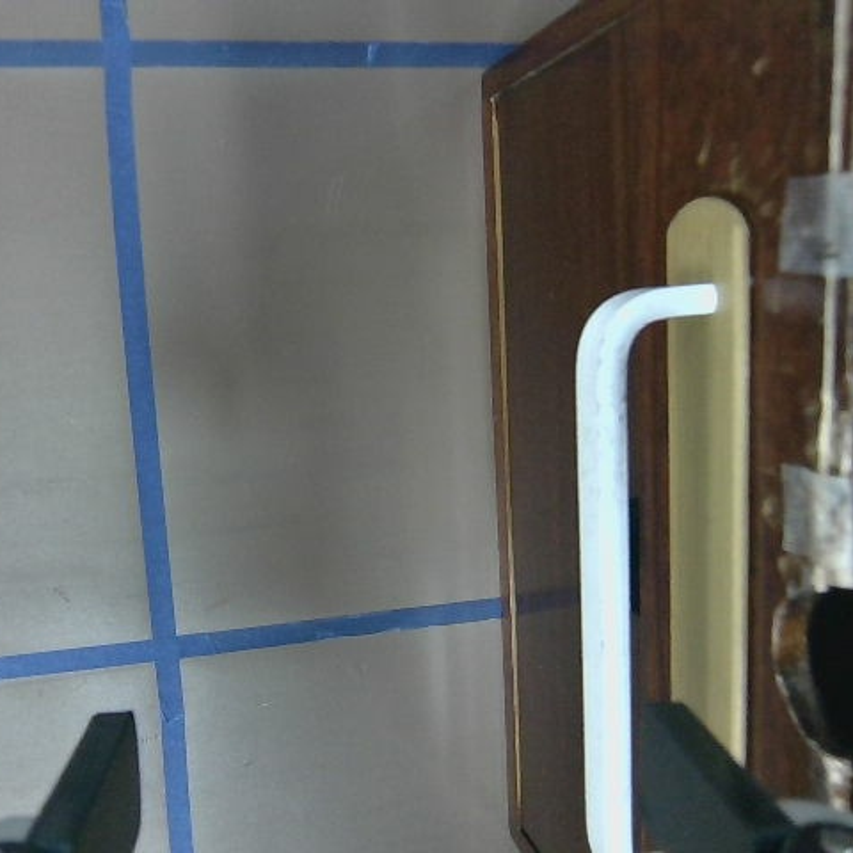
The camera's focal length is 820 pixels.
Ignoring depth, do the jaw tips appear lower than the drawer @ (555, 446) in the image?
Yes.

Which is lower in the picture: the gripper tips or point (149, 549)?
The gripper tips.

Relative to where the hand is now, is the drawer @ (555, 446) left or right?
Right.

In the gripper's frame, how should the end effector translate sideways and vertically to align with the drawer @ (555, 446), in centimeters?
7.5 cm to the right, then 3.4 cm up.

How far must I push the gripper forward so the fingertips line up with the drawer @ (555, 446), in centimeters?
Approx. 15.6 cm.

